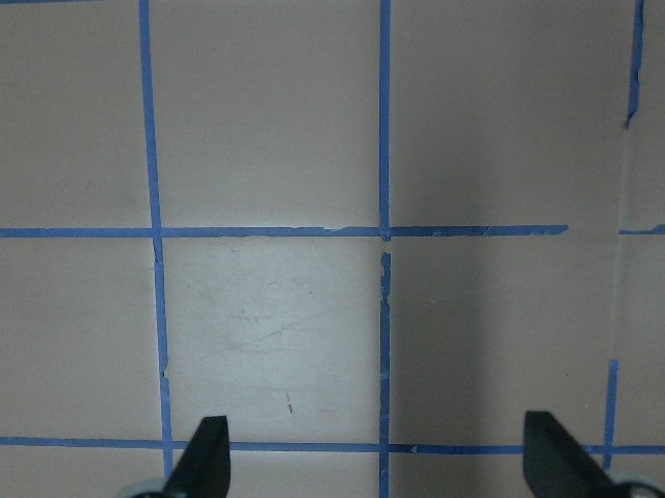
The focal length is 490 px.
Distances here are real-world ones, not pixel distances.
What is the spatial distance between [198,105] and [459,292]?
32.5 centimetres

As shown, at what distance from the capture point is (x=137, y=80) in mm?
482

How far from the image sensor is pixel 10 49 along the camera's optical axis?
0.480 m

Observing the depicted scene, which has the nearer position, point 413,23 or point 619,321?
point 413,23

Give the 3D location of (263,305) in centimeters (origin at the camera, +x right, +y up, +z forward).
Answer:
(-8.2, -6.0, 51.5)

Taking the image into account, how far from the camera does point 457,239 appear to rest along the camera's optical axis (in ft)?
1.627

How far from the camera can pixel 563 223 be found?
48.9 centimetres

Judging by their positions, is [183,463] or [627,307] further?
[627,307]

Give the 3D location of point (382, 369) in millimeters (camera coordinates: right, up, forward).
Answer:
(45, -130, 521)

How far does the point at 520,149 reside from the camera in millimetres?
479

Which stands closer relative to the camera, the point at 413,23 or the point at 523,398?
the point at 413,23

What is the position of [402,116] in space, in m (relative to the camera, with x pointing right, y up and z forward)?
(0.061, 0.130, 0.479)

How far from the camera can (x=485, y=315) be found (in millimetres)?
507

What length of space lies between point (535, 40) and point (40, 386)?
63.3 cm

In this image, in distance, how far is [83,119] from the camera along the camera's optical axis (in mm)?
491

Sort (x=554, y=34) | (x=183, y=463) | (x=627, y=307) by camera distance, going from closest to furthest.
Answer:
(x=183, y=463) < (x=554, y=34) < (x=627, y=307)

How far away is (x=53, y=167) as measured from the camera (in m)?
0.500

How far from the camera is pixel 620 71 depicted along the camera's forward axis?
462mm

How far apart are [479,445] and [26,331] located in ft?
1.675

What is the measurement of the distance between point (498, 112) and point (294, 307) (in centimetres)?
28.4

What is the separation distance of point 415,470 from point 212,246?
330mm

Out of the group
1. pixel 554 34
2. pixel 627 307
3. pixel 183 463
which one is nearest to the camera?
pixel 183 463

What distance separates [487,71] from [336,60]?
0.482ft
